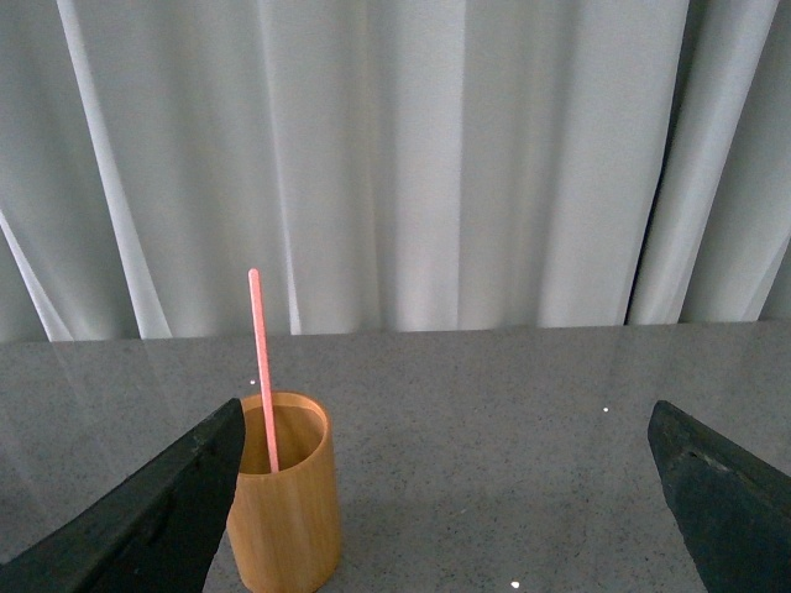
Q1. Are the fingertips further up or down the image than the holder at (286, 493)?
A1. up

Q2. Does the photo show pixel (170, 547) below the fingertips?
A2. yes

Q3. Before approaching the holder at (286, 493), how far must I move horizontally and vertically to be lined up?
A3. 7.6 cm to the left, 18.1 cm down

